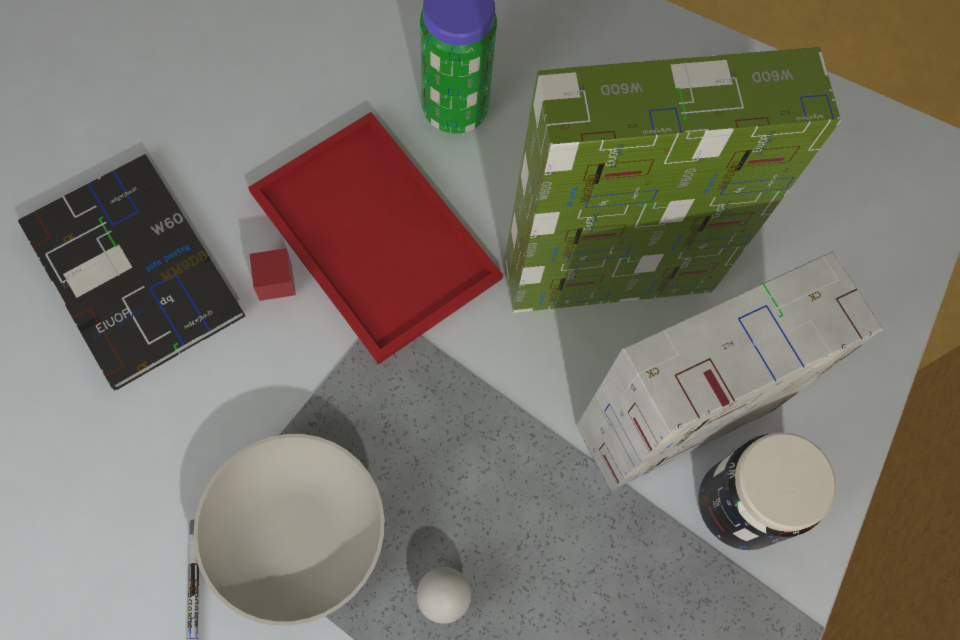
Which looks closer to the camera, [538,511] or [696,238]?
[696,238]

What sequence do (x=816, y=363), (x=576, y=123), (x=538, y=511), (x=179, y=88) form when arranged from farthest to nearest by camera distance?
(x=179, y=88) > (x=538, y=511) > (x=816, y=363) > (x=576, y=123)

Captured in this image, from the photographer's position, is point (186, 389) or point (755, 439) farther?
point (186, 389)

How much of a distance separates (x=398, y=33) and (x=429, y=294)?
11.09 inches

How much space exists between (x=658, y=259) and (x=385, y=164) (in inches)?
10.98

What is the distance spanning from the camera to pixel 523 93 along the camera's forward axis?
3.094ft

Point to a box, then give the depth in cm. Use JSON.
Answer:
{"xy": [658, 172], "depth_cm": 63.9}

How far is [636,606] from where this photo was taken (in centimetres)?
78.3

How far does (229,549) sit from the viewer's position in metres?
0.77

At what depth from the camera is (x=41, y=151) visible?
899 mm

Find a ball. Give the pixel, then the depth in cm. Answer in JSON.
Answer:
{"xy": [443, 595], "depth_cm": 73.8}

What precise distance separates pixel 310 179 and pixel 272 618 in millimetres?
392

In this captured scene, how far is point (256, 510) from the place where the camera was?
0.79m

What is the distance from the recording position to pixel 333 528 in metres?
0.79

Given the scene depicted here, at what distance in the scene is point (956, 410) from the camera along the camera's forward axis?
1.22 meters

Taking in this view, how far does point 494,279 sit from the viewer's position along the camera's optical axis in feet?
2.83

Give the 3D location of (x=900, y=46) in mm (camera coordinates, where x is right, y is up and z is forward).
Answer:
(823, 535, 1891)

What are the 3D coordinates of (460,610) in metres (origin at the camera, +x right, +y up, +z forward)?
(-0.015, -0.224, 0.744)

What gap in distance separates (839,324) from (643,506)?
0.25 m
